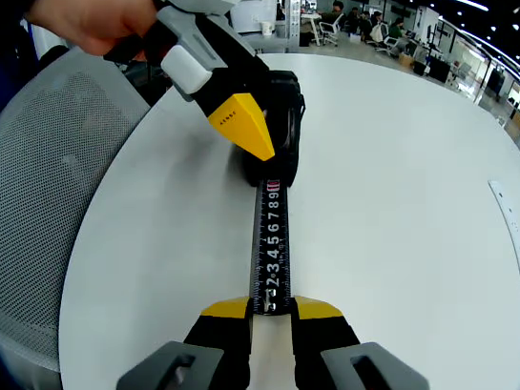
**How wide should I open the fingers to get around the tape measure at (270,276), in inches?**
About 0.9 in.

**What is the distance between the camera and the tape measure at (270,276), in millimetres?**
120 mm or so.

